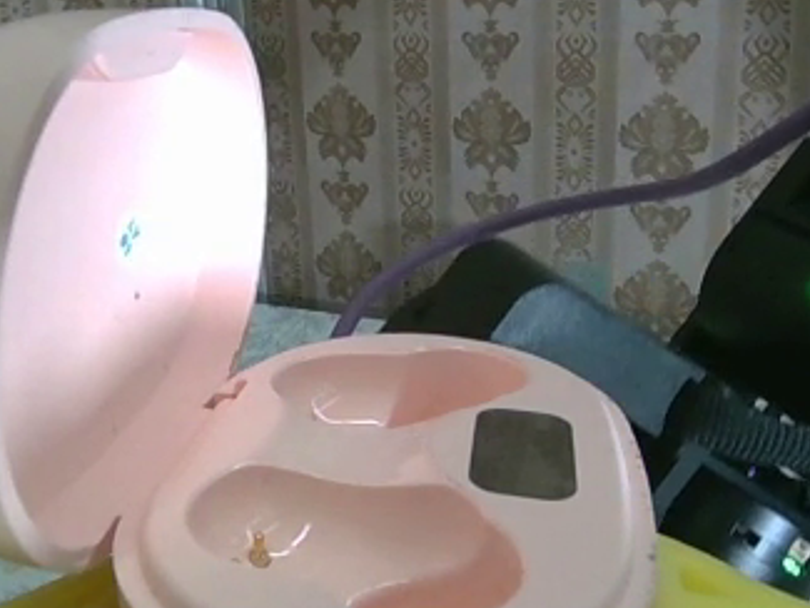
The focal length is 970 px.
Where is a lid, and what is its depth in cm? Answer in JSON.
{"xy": [130, 242], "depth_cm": 8.6}
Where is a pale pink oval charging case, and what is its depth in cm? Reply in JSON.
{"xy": [380, 541], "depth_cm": 6.8}
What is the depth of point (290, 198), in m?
0.920
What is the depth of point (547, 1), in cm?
76.4
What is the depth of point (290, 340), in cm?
81.1
